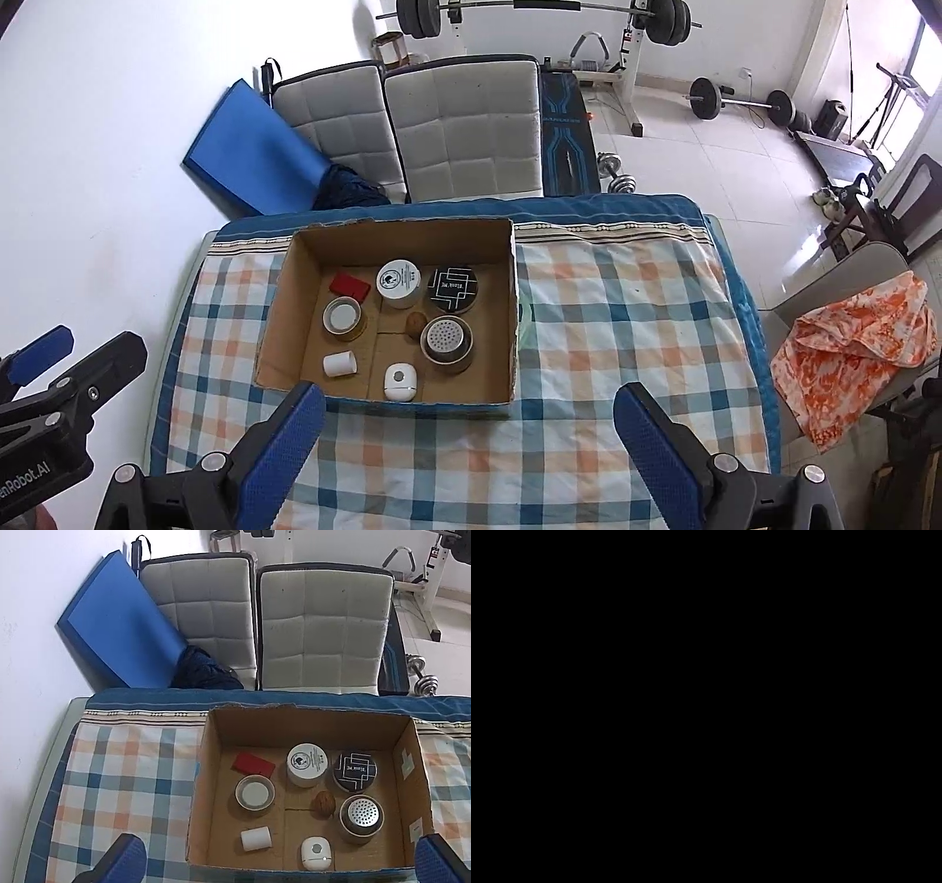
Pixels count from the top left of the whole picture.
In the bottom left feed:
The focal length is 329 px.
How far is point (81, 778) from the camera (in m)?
0.553
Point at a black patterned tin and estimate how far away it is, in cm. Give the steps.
Location: (355, 770)
Edges: (333, 772), (377, 772)
Apparent size = 377 - 333 = 44 px
Actual size: about 7.6 cm
Depth = focal length * actual size / apparent size = 329 * 7.6 / 44 = 56.8 cm
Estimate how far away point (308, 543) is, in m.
1.914
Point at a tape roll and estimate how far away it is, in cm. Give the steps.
Location: (254, 794)
Edges: (234, 794), (275, 794)
Apparent size = 275 - 234 = 41 px
Actual size: about 6.4 cm
Depth = focal length * actual size / apparent size = 329 * 6.4 / 41 = 51.4 cm
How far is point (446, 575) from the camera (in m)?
2.059
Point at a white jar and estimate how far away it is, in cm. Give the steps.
Location: (307, 764)
Edges: (304, 743), (310, 786)
Apparent size = sqrt((310 - 304)^2 + (786 - 743)^2) = 43 px
Actual size: about 7.5 cm
Depth = focal length * actual size / apparent size = 329 * 7.5 / 43 = 57.4 cm
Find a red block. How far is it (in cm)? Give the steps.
Location: (254, 764)
Edges: (235, 758), (271, 775)
Apparent size = sqrt((271 - 235)^2 + (775 - 758)^2) = 40 px
Actual size: about 7.1 cm
Depth = focal length * actual size / apparent size = 329 * 7.1 / 40 = 58.4 cm
